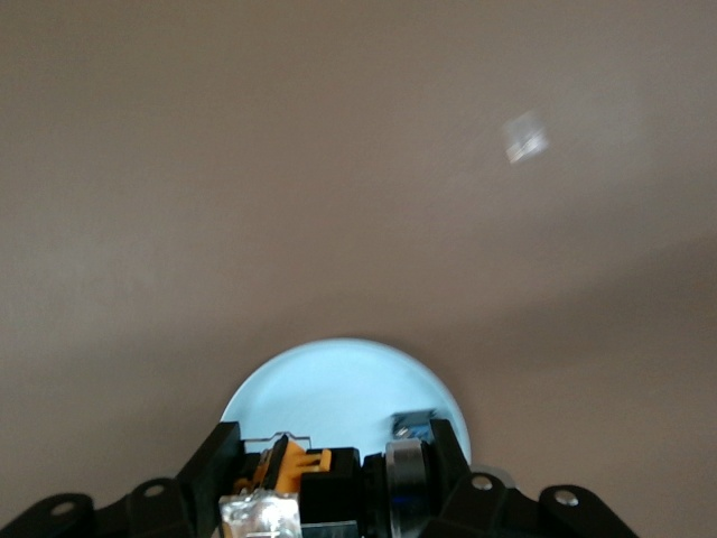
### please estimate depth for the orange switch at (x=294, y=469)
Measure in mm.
~134mm

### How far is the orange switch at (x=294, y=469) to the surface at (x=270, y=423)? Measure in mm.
~199mm

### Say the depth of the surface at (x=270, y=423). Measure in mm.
~321mm

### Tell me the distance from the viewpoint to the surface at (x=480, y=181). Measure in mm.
~316mm

